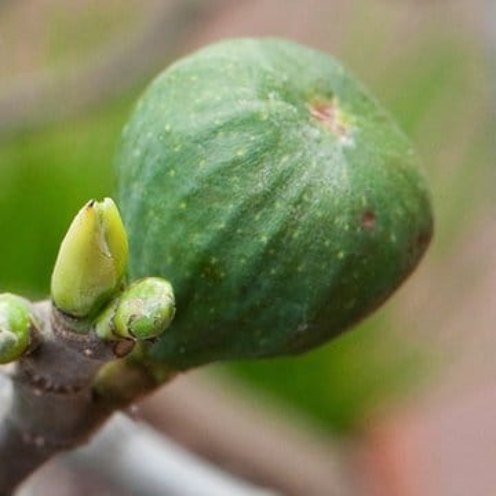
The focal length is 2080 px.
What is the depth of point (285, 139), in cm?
27.5
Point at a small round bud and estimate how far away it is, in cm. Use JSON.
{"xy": [138, 312], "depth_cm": 23.5}
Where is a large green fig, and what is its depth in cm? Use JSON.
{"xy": [267, 201], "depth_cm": 27.0}
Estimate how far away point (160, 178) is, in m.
0.277
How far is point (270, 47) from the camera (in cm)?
28.9
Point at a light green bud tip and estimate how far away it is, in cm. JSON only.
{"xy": [90, 259], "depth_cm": 23.6}
